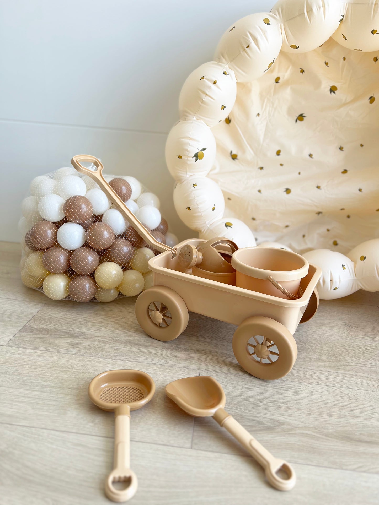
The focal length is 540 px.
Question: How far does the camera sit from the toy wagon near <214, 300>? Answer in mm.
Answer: About 996 mm.

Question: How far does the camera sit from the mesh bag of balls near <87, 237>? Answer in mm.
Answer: About 1118 mm.

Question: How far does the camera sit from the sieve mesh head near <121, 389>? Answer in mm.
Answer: About 901 mm.

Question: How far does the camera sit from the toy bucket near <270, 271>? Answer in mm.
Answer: About 936 mm.

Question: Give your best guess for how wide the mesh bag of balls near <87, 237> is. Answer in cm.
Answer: About 32.2 cm.

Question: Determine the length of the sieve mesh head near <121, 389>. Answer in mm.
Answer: About 109 mm.

